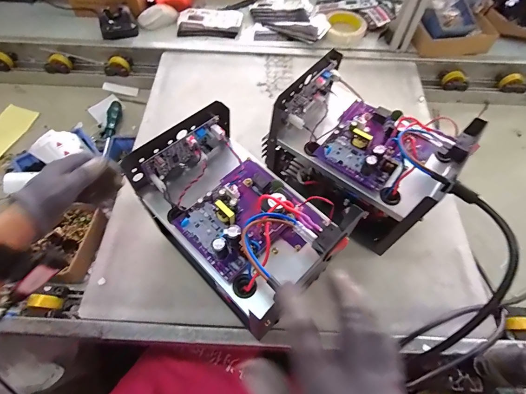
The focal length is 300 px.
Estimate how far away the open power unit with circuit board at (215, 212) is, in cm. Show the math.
Edges: (166, 130), (316, 280)
True size ~ 25.5 cm
Size in the image = sqrt((316 - 166)**2 + (280 - 130)**2) = 212 px
Depth = focal length * true size / size in the image = 300 * 25.5 / 212 = 36.1 cm
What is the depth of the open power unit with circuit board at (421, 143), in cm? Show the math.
Edges: (282, 91), (445, 196)
True size ~ 29.6 cm
Size in the image = sqrt((445 - 282)**2 + (196 - 91)**2) = 194 px
Depth = focal length * true size / size in the image = 300 * 29.6 / 194 = 45.8 cm
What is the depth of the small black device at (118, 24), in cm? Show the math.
Edges: (100, 31), (136, 23)
True size ~ 9.0 cm
Size in the image = sqrt((136 - 100)**2 + (31 - 23)**2) = 37 px
Depth = focal length * true size / size in the image = 300 * 9.0 / 37 = 73.0 cm
